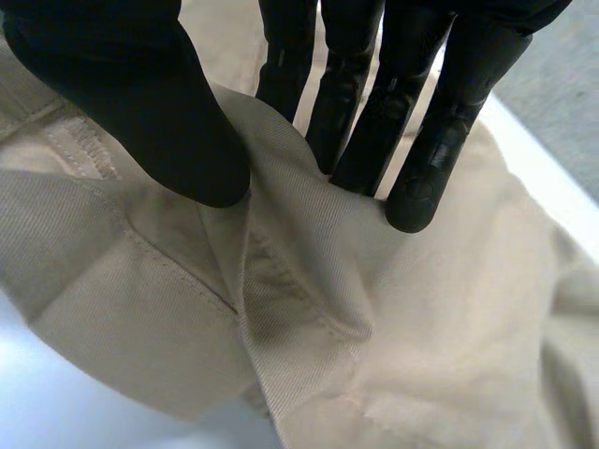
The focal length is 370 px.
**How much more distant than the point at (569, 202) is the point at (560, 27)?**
14.3 centimeters behind.

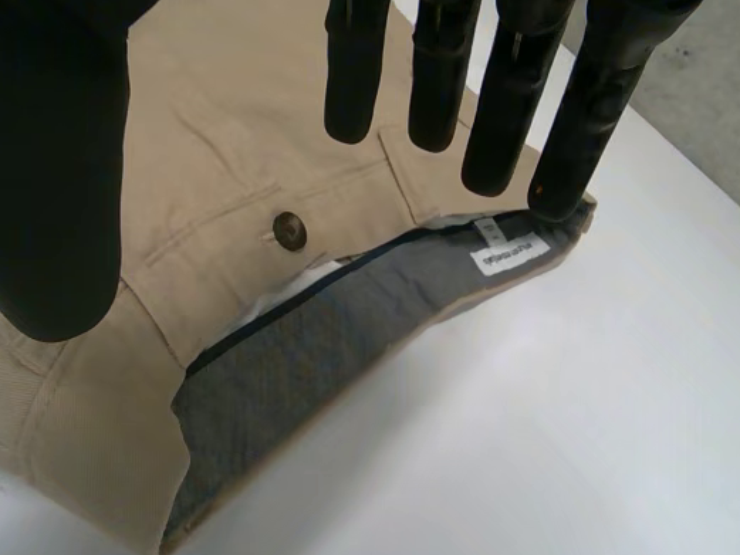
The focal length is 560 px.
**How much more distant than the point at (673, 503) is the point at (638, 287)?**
11.8 centimeters behind.

